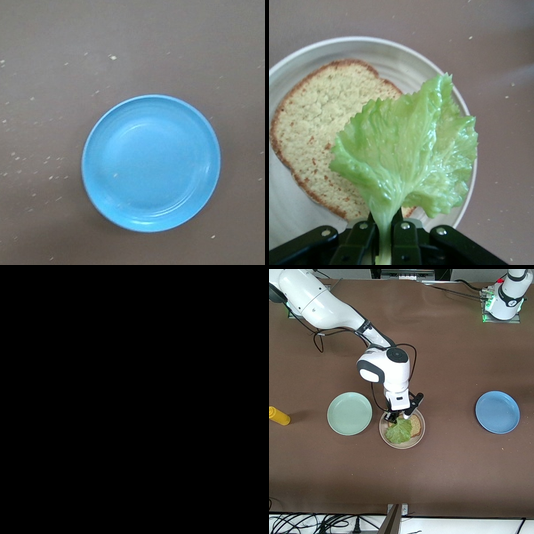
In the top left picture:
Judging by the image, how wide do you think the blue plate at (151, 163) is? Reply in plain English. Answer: The width across the blue plate at (151, 163) works out to 20.0 cm.
